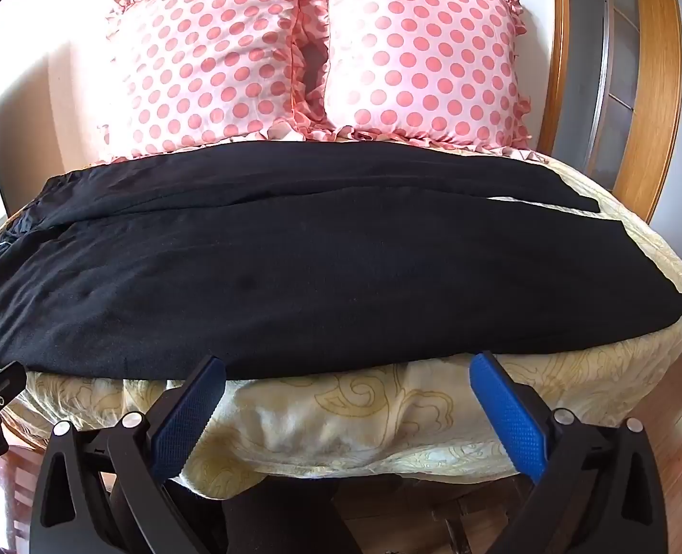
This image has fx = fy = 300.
**Question:** Check which of pixel (578,138) and pixel (404,417) is farther from the camera.
**Answer:** Pixel (578,138)

**Question:** From where this photo was taken, how far away is pixel (194,303) (millimetres)? A rough figure will do.
**Answer:** 136 millimeters

**Question:** Depth to pixel (508,350), please. Measure in millimetres. A rough figure will do.
**Answer:** 124 millimeters

**Question:** Checking: how far is pixel (327,436) from my camera right now (millimetres)? A rough figure will do.
**Answer:** 103 millimeters

**Question:** Between pixel (230,459) and pixel (568,130), which is at greater depth?
**Answer:** Pixel (568,130)

**Question:** How far is pixel (578,138) located from pixel (230,459) (millimetres)? A rough figure will do.
**Answer:** 1686 millimeters

